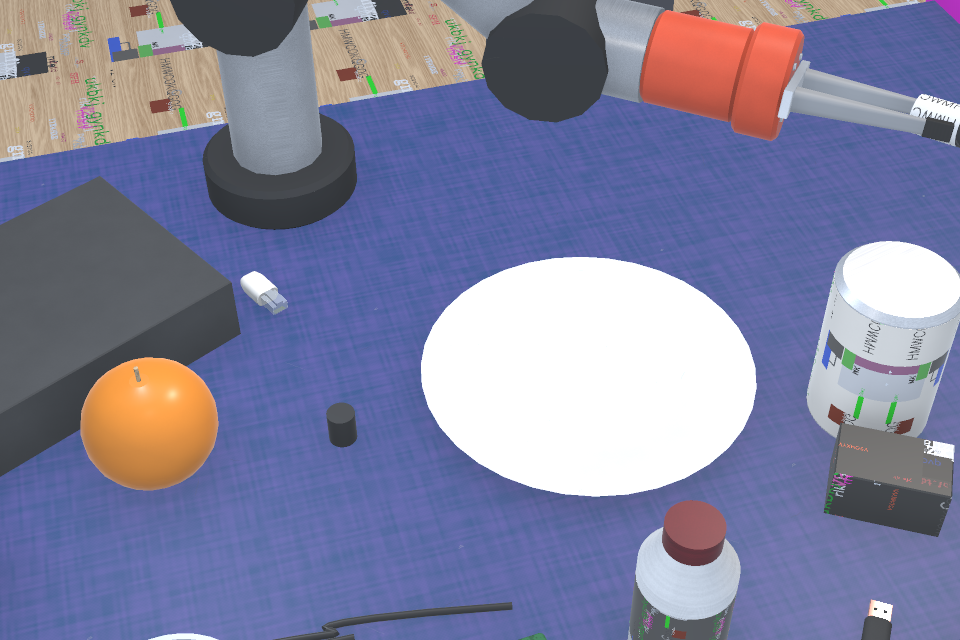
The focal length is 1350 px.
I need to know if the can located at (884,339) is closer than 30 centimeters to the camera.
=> No.
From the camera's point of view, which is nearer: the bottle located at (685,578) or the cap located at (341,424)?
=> The bottle.
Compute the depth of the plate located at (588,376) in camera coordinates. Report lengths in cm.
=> 86.5 centimeters.
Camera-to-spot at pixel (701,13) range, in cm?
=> 297.3 centimeters.
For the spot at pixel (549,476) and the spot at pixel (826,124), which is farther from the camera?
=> The spot at pixel (826,124).
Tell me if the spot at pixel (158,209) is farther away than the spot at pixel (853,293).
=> Yes.
